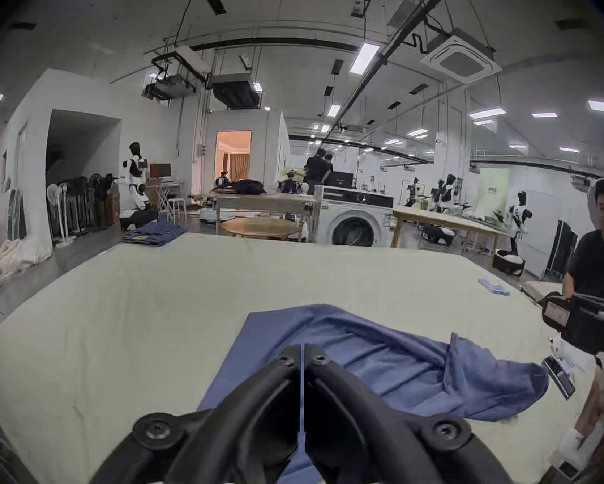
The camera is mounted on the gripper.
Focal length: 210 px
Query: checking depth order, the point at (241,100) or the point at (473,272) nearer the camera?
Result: The point at (473,272)
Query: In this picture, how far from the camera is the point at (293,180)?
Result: 2.83 m
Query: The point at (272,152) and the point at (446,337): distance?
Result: 6.37 m
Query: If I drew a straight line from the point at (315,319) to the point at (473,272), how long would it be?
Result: 0.98 m
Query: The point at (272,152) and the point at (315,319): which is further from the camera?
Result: The point at (272,152)
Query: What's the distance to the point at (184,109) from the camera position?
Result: 4.58 m
